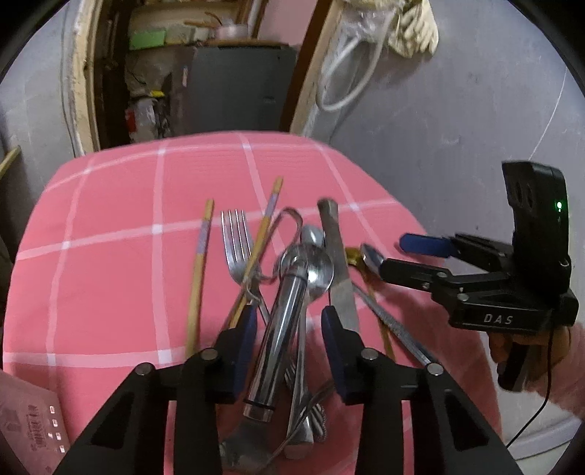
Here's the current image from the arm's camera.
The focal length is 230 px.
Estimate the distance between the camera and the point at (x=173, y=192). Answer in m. Approximately 0.19 m.
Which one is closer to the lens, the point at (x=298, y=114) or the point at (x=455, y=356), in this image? The point at (x=455, y=356).
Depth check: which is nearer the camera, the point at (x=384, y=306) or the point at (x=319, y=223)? The point at (x=384, y=306).
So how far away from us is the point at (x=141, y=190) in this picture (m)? Approximately 0.18 m.
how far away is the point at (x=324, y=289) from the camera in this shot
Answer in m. Approximately 0.17 m.
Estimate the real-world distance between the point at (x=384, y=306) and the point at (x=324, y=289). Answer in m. Approximately 0.05 m.
